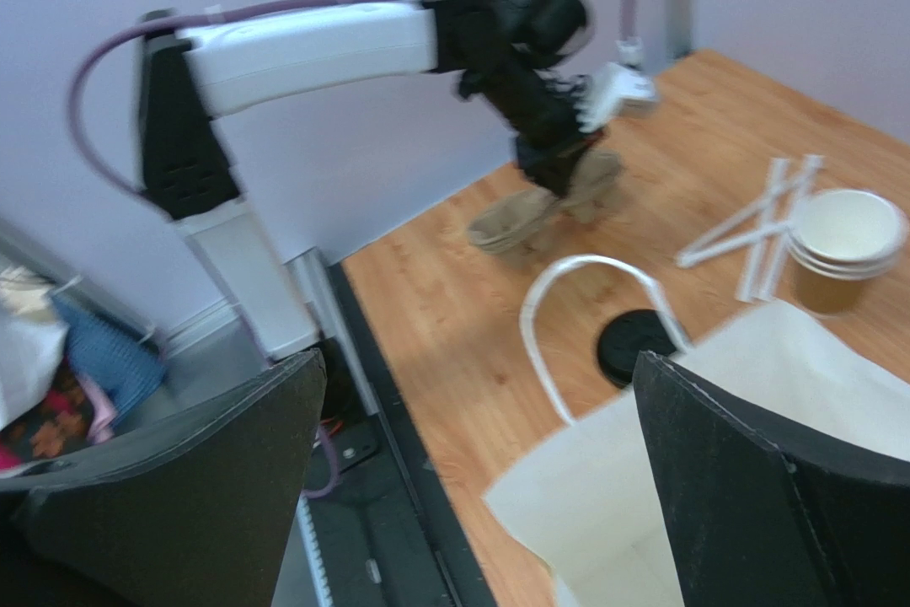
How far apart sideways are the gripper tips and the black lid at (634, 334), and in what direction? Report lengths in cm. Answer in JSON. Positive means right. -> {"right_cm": 14.9}
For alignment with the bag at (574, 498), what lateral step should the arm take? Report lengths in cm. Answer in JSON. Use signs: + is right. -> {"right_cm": 6.5}
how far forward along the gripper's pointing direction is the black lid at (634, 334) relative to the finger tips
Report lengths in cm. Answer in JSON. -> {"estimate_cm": 22.8}
